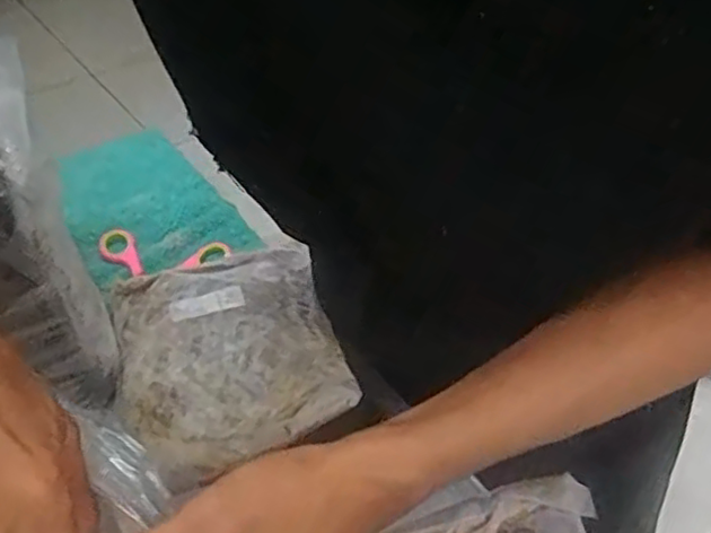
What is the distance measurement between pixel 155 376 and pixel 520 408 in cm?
29.6

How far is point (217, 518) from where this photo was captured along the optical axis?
27.0 centimetres

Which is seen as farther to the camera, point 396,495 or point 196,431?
point 196,431

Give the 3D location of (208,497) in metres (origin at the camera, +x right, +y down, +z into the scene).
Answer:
(-0.057, 0.090, 0.275)

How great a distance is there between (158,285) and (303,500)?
351 millimetres

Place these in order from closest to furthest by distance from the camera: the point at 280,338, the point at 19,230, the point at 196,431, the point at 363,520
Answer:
the point at 363,520 < the point at 19,230 < the point at 196,431 < the point at 280,338

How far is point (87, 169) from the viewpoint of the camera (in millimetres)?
712

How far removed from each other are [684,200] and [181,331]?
36.0 centimetres

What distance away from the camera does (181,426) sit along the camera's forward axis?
49.1 centimetres

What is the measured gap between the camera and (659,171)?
398mm

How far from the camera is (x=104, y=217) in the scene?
2.176 feet

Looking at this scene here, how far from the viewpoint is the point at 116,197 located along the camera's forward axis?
0.688 metres

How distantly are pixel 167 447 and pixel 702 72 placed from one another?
0.404 metres

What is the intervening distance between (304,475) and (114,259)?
1.323ft

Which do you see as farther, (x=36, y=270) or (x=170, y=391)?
(x=170, y=391)

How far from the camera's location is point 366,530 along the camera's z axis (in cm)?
30.9

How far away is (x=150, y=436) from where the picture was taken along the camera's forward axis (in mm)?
488

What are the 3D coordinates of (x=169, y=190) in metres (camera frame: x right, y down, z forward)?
(-0.184, -0.076, 0.701)

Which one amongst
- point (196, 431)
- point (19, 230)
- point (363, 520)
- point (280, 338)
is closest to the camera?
point (363, 520)

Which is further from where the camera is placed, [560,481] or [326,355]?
[326,355]

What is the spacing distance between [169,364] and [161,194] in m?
0.231

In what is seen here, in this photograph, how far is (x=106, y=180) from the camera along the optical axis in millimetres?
709

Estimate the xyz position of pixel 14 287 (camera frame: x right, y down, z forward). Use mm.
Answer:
(-197, 12, 408)
